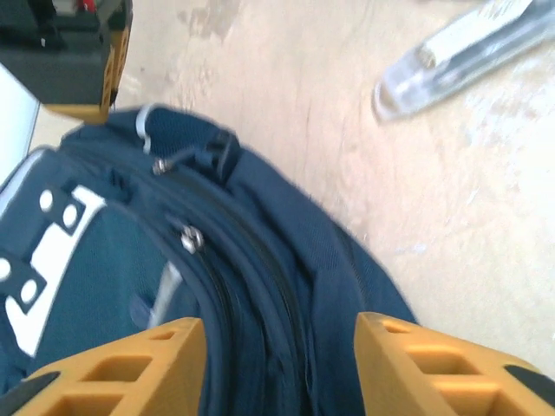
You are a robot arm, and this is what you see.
Tell me the distance from the viewpoint to the point at (506, 78). Use centimetres. Approx. 21.9 cm
Tell me the distance from the viewpoint to the point at (512, 35). Use centimetres. Approx. 21.9 cm
Tell me the distance from the viewpoint to the point at (119, 119). Use centimetres. Approx. 29.9 cm
Tell me the distance from the viewpoint to the point at (108, 25). Use centimetres. Approx. 19.9 cm
Tell me the distance from the viewpoint to the point at (55, 373). Use centimetres. Approx. 6.4 cm
Tell me the distance from the viewpoint to the point at (194, 21). Use centimetres. Approx. 42.3 cm
